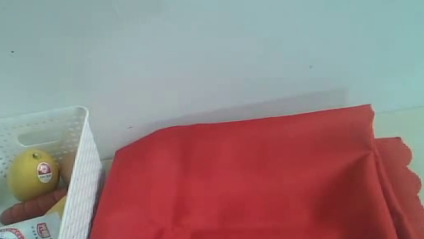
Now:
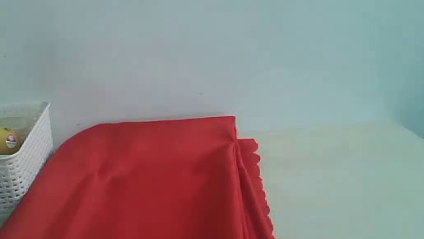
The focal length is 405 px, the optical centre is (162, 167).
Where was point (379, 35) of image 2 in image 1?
out of view
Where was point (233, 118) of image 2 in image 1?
[369, 110]
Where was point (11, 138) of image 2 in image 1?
[44, 170]
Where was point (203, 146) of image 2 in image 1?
[326, 163]
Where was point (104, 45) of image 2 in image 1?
[157, 17]
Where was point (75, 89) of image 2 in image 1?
[120, 84]
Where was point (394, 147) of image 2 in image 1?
out of view
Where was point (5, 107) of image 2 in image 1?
[28, 119]
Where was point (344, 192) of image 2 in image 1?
out of view
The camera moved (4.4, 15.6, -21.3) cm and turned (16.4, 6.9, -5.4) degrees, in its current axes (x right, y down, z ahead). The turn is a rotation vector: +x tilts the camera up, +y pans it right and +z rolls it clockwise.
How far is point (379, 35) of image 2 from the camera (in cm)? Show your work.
In image 1: out of view, so can't triangulate
Depth ≈ 63.1 cm
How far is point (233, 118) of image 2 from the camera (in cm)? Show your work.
In image 1: (369, 110)
Lens distortion: small
With the camera's turn undone = (369, 110) rotated by (-16.4, -6.9, 5.4) degrees = (311, 243)
Disparity in y = 243 − 118 = 125 px
Pixels from centre = 243 − 167 = 76 px
Depth = (focal length × move down − pixels from centre × move ahead) ÷ disparity = (405 × 15.6 − 76 × (-21.3)) ÷ 125 = (6318 − (-1618.8)) ÷ 125 = 7936.8 ÷ 125 = 63.5 cm
